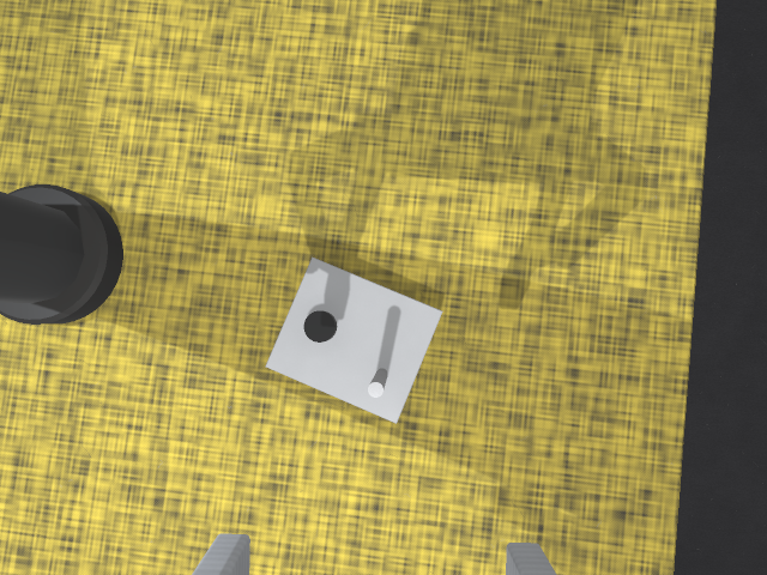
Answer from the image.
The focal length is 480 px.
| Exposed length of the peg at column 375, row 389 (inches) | 2.6 |
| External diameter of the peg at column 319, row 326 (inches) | 0.7 |
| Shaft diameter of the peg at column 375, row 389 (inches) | 0.3 |
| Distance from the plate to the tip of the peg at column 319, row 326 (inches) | 0.3 |
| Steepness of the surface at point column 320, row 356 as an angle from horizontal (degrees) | 0 |
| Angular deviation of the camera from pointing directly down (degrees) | 5 |
